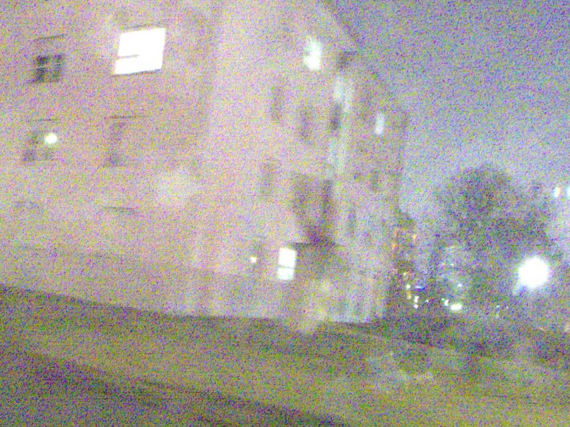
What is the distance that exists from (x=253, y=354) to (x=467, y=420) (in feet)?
14.9

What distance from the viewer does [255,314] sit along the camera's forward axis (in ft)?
72.2

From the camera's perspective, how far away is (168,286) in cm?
1720

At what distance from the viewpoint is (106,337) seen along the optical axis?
419 inches

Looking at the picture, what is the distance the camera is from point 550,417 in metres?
9.73

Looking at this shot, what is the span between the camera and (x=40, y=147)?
20.1 meters

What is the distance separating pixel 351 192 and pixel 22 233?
16.3m

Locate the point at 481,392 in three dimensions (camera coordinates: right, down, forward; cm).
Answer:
(350, 314, 1188)

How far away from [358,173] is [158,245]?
54.8 feet

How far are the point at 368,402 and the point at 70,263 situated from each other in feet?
43.0

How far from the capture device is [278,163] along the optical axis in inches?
908

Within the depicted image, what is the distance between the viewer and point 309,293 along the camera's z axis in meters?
17.7

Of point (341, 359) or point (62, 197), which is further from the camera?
point (62, 197)

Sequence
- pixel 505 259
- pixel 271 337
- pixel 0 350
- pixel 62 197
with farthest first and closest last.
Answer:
pixel 505 259 → pixel 62 197 → pixel 271 337 → pixel 0 350

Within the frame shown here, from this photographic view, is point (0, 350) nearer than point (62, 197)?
Yes

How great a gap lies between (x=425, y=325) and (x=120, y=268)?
1176 cm

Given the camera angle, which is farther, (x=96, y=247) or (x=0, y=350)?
(x=96, y=247)

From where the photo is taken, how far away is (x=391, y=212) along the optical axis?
38.0 m

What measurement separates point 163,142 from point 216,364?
9824 mm

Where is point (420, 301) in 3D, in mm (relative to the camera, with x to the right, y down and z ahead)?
(10108, 6614, 50095)

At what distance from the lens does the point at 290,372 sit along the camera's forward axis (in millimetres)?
9753

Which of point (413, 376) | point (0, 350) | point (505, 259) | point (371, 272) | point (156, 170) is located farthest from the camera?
point (505, 259)

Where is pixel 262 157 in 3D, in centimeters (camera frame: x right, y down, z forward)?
(-81, -184, 2182)
